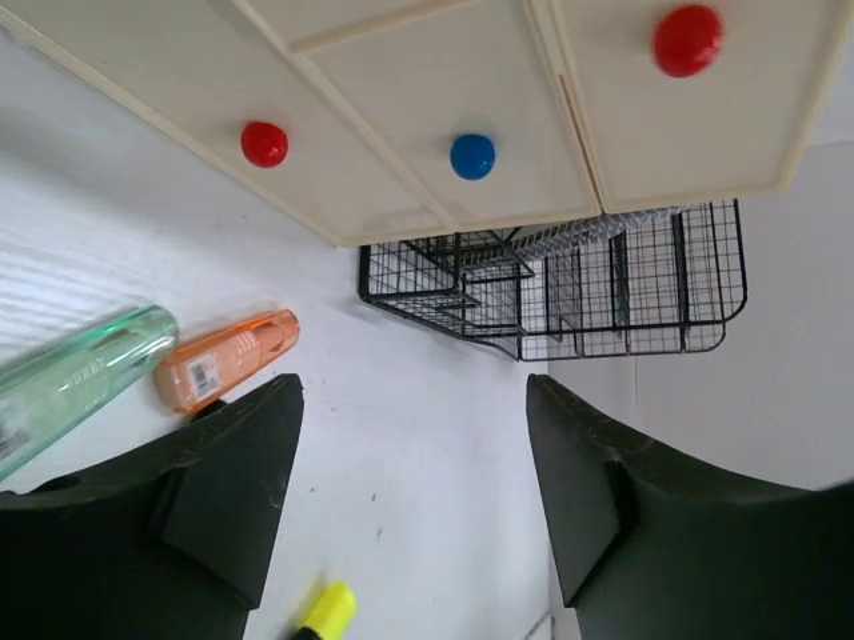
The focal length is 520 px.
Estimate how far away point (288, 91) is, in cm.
18.9
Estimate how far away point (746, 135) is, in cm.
20.1
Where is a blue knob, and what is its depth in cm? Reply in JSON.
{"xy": [473, 152], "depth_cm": 21.3}
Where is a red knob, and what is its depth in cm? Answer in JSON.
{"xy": [689, 36], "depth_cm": 14.8}
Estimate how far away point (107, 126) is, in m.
0.196
